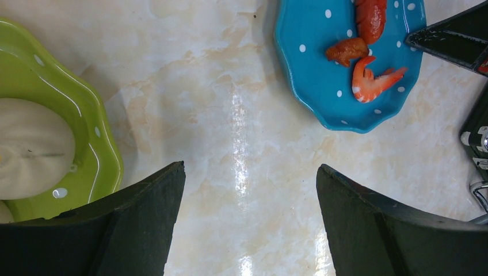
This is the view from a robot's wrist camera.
Figure out the distance from the fingertips to the plate at (316,23). In cm, please. Format: JSON
=> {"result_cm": 17.0}
How far ahead of your fingertips is the shrimp at (370,85), counting only the way the gripper faces? In cm, please. Format: JSON
=> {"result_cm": 13.1}
What side-to-side motion aligns the claw with the shrimp at (370,85)? In cm, please. Format: JSON Count left as positive.
=> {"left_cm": -13.0}
